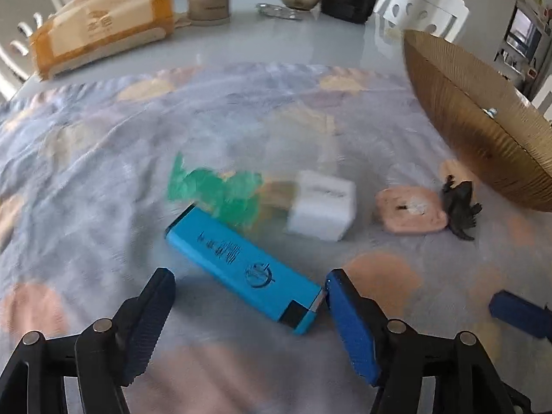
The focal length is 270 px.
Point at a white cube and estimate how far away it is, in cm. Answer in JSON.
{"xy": [324, 206], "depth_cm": 12.1}
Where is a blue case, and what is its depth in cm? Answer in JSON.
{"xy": [268, 286], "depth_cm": 11.1}
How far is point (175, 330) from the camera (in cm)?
10.7
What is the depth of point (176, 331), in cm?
10.7
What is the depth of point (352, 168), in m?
0.172
